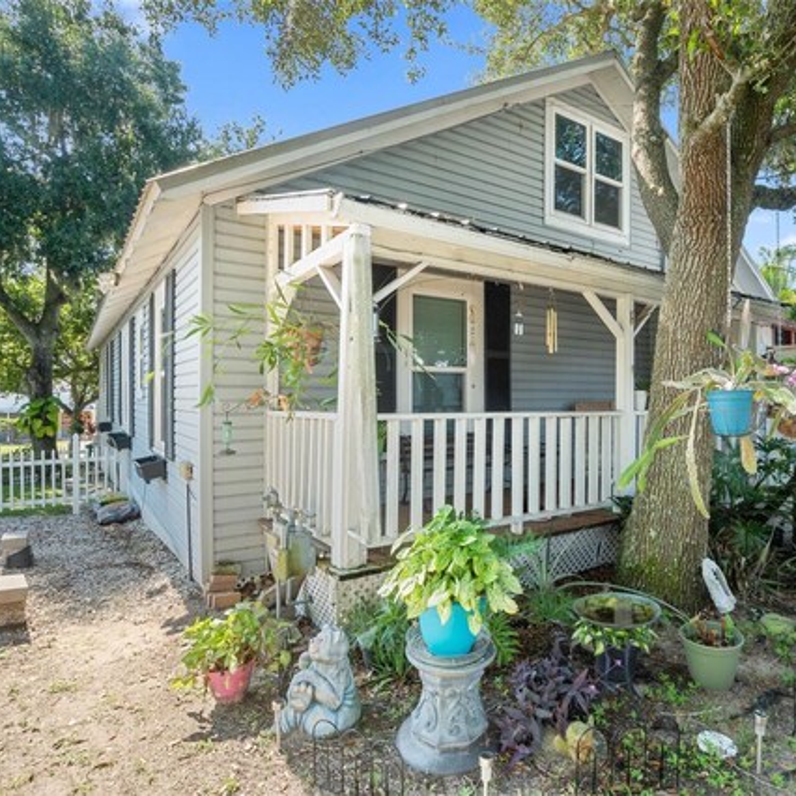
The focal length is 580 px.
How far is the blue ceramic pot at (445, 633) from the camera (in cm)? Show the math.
Edges: (419, 631), (479, 631)
True size ≈ 29.4 cm
Apparent size = 479 - 419 = 60 px
Depth = focal length × true size / apparent size = 580 × 29.4 / 60 = 284.2 cm
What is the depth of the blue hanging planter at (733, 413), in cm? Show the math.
Edges: (730, 389), (730, 437)
True size ≈ 25.9 cm
Apparent size = 437 - 389 = 48 px
Depth = focal length × true size / apparent size = 580 × 25.9 / 48 = 313.0 cm
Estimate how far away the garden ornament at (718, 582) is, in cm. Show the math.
Edges: (704, 558), (730, 614)
True size ≈ 39.9 cm
Apparent size = √((730 - 704)² + (614 - 558)²) = 62 px
Depth = focal length × true size / apparent size = 580 × 39.9 / 62 = 373.3 cm
